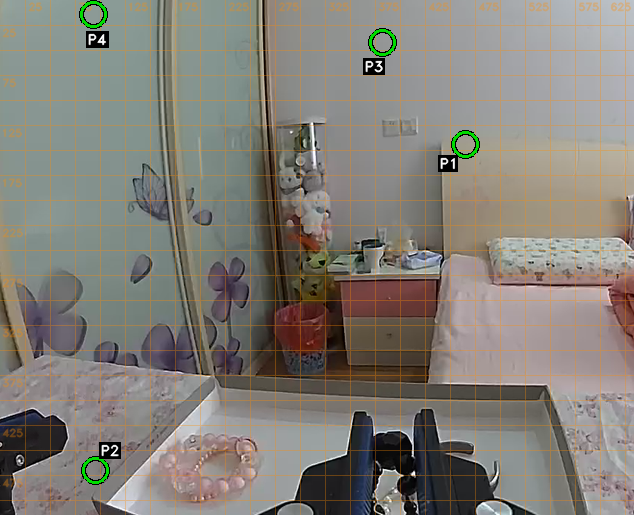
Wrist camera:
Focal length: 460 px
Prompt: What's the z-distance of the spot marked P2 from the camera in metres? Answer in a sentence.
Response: The distance between the lens and the spot marked P2 is 0.3 m.

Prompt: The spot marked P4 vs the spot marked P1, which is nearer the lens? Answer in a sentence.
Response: Out of the spot marked P4 and the spot marked P1, closest to the camera is the spot marked P4.

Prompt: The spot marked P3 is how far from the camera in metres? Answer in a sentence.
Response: From the lens, the spot marked P3 is about 2.1 m away.

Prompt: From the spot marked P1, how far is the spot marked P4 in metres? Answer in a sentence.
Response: Between the spot marked P1 and the spot marked P4, the distance is 1.7 m.

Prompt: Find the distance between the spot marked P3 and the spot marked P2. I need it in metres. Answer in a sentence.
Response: The segment joining the spot marked P3 and the spot marked P2 has a length of 2.2 m.

